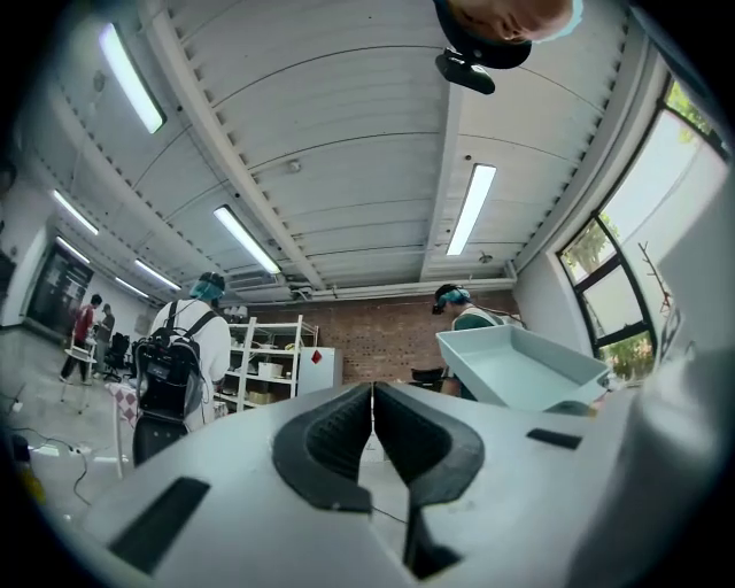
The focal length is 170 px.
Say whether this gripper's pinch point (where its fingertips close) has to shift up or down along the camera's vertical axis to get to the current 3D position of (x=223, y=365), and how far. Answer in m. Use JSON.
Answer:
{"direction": "down", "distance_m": 0.375}

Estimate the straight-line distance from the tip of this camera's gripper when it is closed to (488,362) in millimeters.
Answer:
242

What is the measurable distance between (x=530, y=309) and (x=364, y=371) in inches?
127.84

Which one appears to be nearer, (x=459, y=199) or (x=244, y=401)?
(x=459, y=199)

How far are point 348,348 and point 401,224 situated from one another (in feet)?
7.50

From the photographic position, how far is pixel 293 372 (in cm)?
232.7

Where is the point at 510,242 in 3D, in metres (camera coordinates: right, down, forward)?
(2.339, -0.886, 2.375)

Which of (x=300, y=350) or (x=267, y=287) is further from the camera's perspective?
(x=267, y=287)

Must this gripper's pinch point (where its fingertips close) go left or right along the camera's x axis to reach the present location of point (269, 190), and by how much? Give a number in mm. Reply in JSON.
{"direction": "left", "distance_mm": 1171}

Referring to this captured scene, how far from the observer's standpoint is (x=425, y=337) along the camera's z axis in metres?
3.01

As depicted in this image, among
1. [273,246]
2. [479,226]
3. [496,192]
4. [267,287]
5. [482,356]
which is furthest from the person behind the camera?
[267,287]

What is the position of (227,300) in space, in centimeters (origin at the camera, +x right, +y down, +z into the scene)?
(-368.0, 11.8, 374.5)

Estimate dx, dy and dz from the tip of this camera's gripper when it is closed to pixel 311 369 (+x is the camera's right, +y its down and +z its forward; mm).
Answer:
(-878, 1039, 2278)

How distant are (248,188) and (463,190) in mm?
2368

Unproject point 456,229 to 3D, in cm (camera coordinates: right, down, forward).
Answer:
(100.1, -77.9, 183.0)

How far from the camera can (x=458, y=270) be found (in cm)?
317.7

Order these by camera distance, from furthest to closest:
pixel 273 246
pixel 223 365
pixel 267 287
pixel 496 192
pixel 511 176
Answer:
pixel 267 287 → pixel 273 246 → pixel 496 192 → pixel 511 176 → pixel 223 365

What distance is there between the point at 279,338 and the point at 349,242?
2.40 m

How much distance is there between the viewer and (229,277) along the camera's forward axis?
3.08 m

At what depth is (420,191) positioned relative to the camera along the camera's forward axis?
173.5cm

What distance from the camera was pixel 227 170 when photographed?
3.853ft

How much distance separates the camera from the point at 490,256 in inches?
82.42

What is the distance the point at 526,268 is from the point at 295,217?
3917mm

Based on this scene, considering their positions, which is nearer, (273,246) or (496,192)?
(496,192)

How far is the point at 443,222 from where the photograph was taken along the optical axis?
6.983 ft

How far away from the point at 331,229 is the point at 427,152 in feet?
4.95

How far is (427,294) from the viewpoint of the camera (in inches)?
129.78
